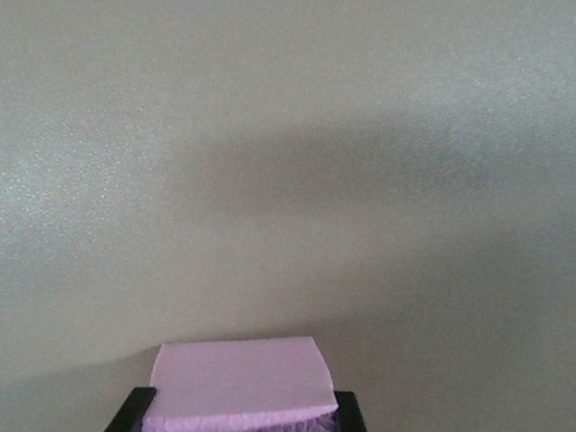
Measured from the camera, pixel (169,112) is 18.4 cm away.
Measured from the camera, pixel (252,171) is 18.9 cm away.
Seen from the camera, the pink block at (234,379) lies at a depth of 15.9 cm.
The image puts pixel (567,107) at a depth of 20.0 cm.
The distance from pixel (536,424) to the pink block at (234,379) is 13.5 cm.
